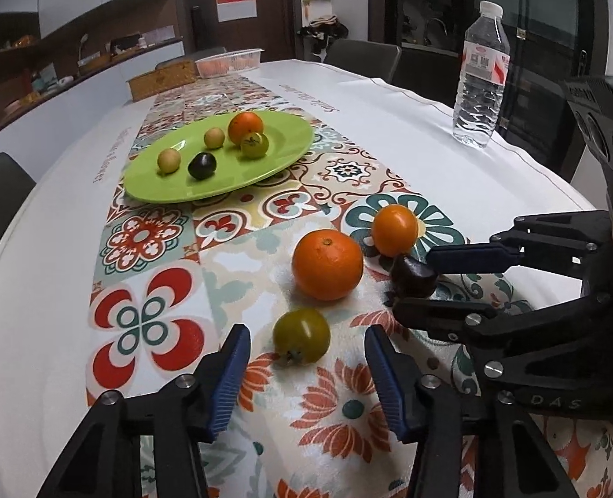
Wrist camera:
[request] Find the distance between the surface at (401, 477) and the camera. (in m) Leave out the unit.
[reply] 0.082
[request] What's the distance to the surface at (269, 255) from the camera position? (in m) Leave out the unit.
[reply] 0.177
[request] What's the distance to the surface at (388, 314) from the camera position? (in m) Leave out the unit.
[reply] 0.143
